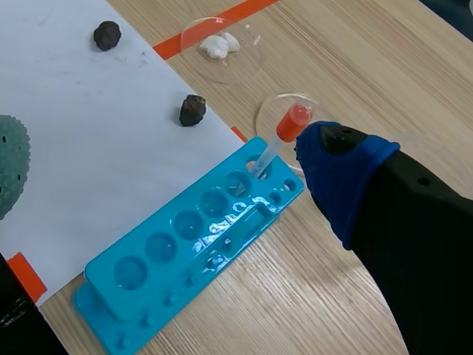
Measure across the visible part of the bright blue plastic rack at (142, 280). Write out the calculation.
Physical span ≈ 14.1 cm
Opposite edges: (91, 328), (249, 177)
Apparent span = √((249 - 91)² + (328 - 177)²) = 219 px
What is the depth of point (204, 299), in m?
0.291
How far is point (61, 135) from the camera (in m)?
0.332
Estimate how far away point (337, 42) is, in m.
0.479
